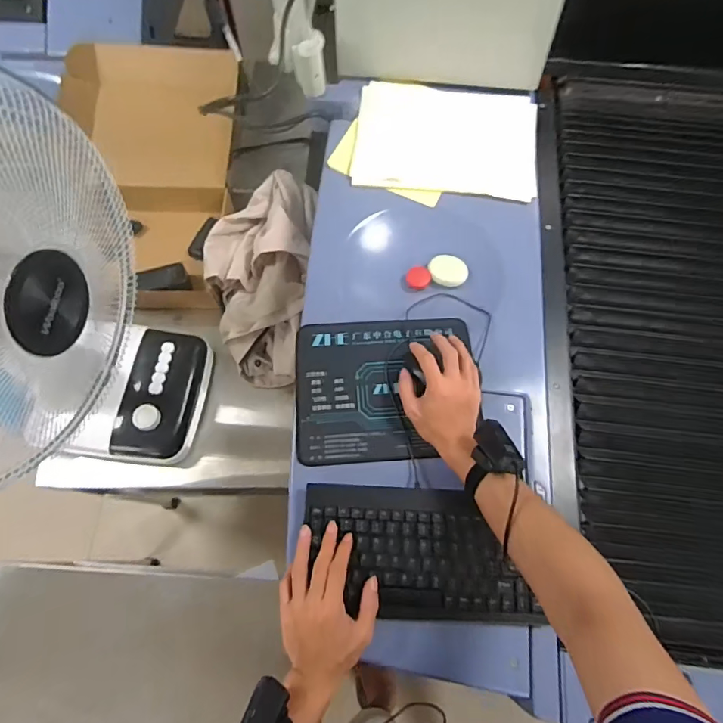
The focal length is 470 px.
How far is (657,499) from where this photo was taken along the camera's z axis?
2.077 ft

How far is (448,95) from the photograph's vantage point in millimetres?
895

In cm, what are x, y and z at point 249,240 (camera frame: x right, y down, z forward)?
(-22.6, -24.4, 95.8)

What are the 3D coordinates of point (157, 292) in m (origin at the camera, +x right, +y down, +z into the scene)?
(-0.433, -0.147, 1.006)

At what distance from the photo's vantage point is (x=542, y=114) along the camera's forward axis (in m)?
0.849

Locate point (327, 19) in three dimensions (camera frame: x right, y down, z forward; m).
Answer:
(-0.058, -0.582, 0.804)

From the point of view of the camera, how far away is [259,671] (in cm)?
82.2

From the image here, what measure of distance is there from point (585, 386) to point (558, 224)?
0.920ft

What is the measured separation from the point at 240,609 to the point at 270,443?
0.312 m

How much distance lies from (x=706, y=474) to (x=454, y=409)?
382 millimetres

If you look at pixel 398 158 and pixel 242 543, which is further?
pixel 242 543

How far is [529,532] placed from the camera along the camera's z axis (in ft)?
1.493

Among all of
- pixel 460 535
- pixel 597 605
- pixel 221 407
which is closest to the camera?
pixel 597 605

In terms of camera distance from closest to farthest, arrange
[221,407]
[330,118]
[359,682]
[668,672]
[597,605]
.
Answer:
[668,672]
[597,605]
[330,118]
[221,407]
[359,682]

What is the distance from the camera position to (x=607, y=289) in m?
0.746

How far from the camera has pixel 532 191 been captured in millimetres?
796

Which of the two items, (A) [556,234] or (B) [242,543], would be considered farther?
(B) [242,543]

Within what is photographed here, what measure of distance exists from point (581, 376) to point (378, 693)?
0.963m

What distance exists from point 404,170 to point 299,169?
28.00 inches

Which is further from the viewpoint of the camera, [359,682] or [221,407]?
[359,682]

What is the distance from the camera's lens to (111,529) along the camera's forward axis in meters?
1.349

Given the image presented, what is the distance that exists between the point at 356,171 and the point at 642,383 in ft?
1.855

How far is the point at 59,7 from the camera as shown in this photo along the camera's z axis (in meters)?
1.108
